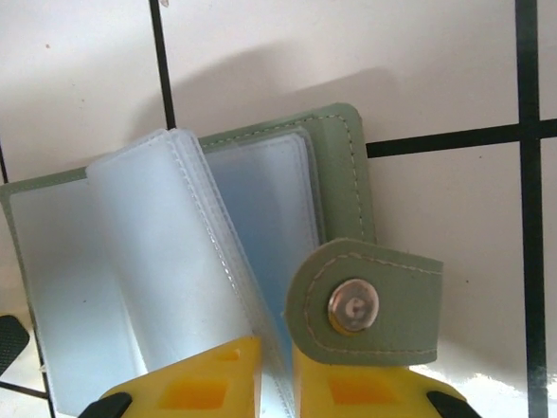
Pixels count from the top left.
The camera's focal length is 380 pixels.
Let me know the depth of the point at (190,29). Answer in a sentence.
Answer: The camera is 4.6 inches from the point at (190,29).
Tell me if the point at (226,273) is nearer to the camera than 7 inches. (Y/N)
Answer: Y
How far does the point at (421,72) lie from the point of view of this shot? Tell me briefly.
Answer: Approximately 3.6 inches.
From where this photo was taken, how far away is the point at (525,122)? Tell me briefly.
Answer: Looks like 3.3 inches.
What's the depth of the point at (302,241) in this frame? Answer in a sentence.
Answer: I'd estimate 3.6 inches.
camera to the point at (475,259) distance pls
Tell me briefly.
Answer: Somewhere near 3.7 inches.
